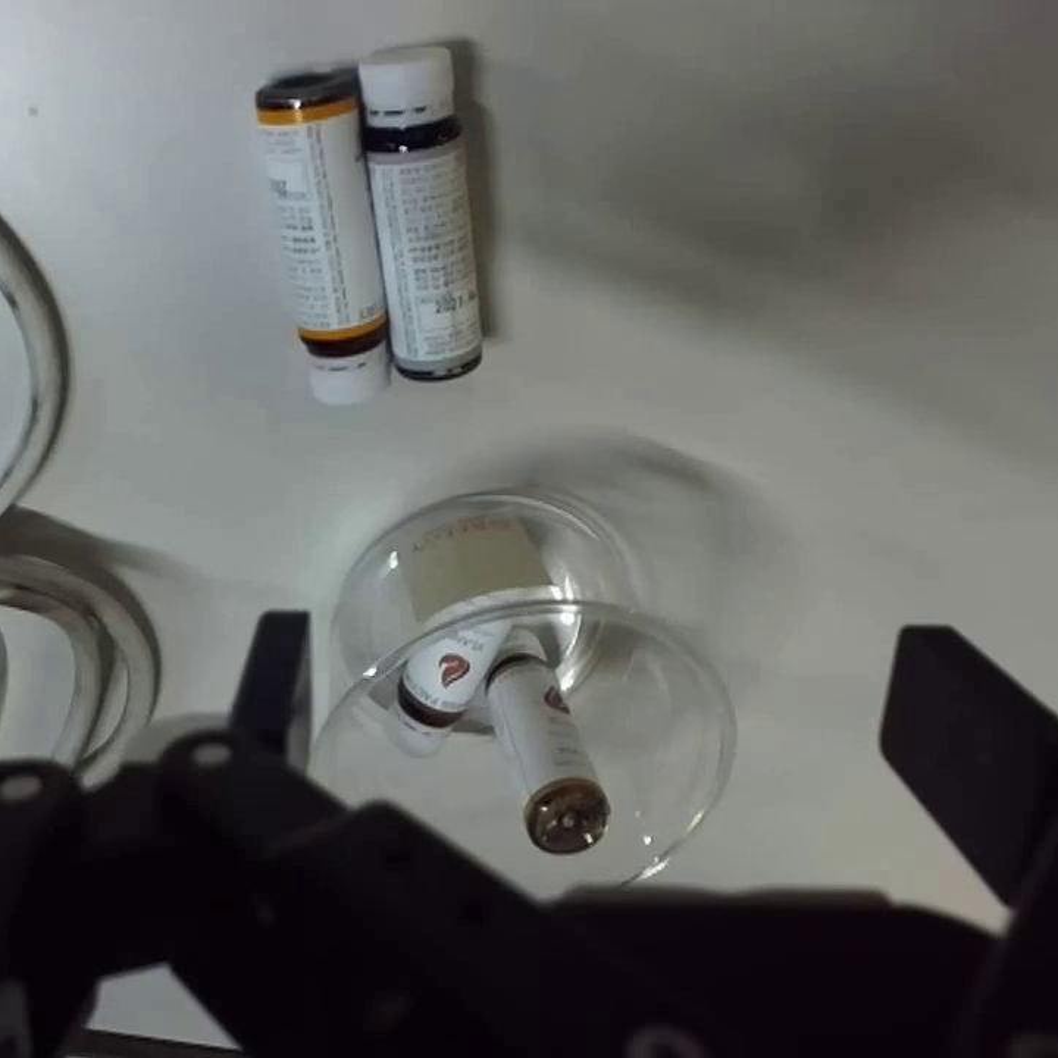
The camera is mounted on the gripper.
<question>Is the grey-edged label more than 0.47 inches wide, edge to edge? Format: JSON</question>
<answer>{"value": true}</answer>
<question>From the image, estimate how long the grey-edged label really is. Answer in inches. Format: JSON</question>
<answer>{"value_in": 2.1}</answer>
